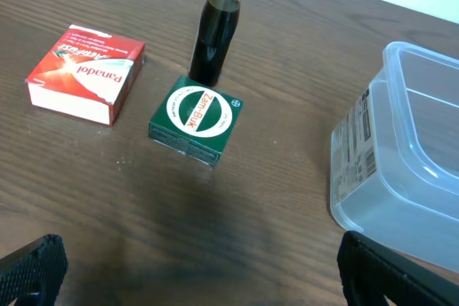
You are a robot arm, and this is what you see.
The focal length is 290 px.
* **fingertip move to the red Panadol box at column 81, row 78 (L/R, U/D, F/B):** Left 3.6 in / up 0.7 in / forward 6.4 in.
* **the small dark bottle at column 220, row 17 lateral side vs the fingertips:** Right.
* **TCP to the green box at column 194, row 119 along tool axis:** 6.0 in.
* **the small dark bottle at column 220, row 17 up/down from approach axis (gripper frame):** Up 2.5 in.
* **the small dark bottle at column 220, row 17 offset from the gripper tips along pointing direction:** 7.4 in.
